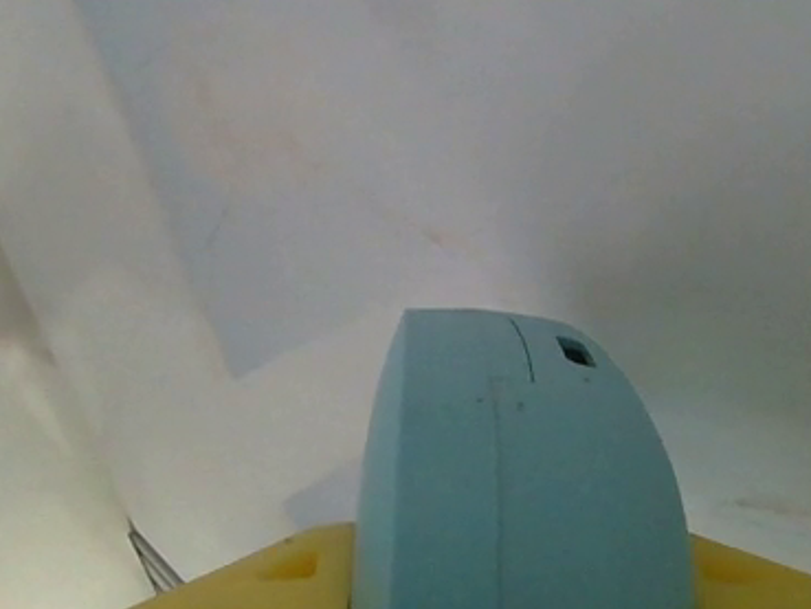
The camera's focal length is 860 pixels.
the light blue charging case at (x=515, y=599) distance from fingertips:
3 cm
